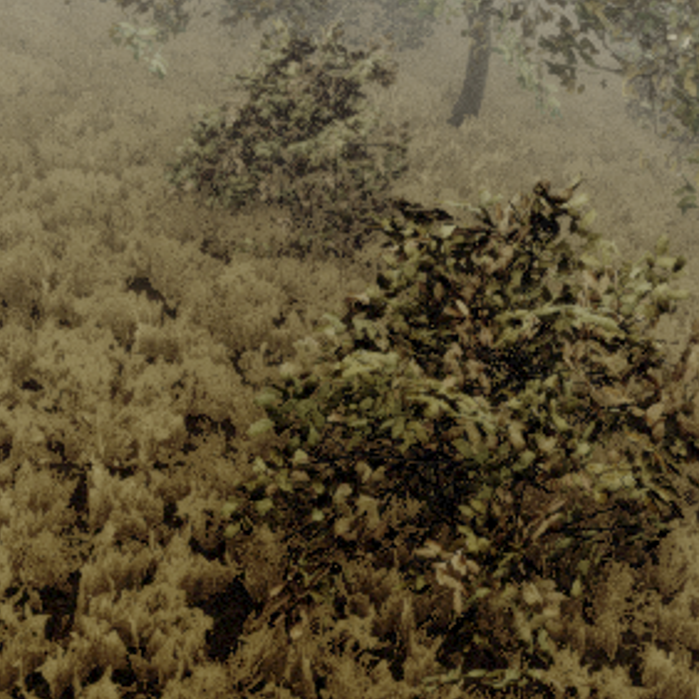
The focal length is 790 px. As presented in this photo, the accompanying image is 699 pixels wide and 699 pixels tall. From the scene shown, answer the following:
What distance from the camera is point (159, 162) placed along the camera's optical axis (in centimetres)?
1142

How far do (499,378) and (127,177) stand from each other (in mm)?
6984

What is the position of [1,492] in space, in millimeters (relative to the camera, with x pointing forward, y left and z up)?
(6439, 2423, -918)

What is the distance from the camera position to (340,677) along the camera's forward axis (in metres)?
5.53

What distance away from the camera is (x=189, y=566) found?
19.7 ft

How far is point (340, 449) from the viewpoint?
6.90 m

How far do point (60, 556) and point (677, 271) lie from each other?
4.57 meters

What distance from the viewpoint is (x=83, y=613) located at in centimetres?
606

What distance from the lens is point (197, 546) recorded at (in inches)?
261

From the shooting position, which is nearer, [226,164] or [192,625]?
[192,625]

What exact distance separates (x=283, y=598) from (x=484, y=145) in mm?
10263

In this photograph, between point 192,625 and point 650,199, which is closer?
point 192,625

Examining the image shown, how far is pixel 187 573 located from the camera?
236 inches

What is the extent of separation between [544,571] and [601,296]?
9.08 ft

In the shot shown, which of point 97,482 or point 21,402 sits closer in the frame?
point 97,482

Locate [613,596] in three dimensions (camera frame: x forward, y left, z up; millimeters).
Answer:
(6005, -1957, -1737)

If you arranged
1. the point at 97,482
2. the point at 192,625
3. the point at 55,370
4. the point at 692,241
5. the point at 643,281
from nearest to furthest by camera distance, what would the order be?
the point at 643,281, the point at 192,625, the point at 97,482, the point at 55,370, the point at 692,241

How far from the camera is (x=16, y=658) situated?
5.52 metres

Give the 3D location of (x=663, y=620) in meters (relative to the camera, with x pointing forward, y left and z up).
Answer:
(6.28, -2.43, -2.01)

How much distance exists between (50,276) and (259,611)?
4676mm

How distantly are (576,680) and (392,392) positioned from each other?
6.96ft

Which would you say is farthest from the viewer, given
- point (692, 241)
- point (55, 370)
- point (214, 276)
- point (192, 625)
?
point (692, 241)

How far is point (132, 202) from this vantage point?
9.69m
